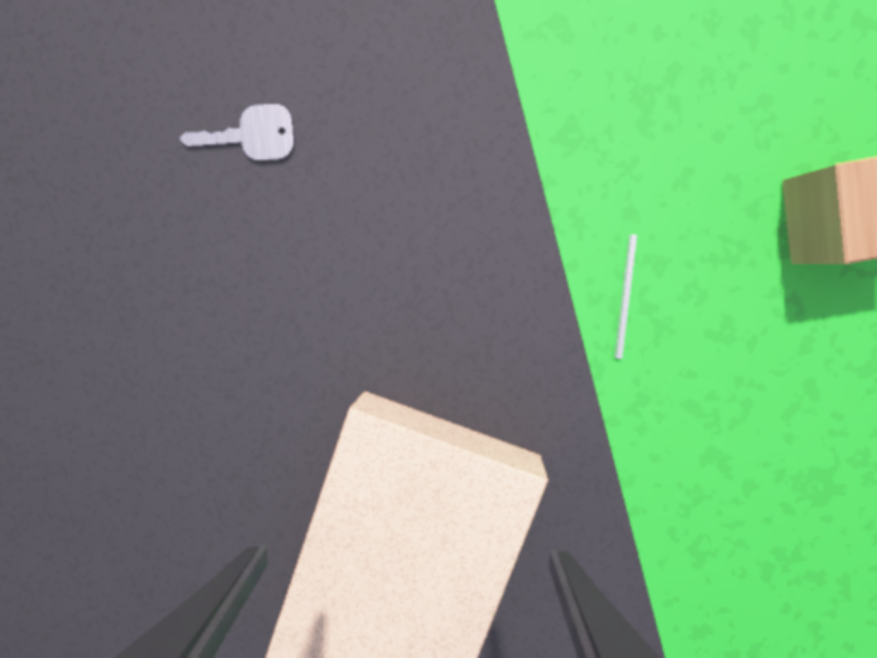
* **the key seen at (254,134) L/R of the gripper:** left
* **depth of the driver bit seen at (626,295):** 26 cm
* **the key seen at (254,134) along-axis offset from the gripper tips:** 14 cm
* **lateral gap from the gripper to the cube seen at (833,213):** right 16 cm
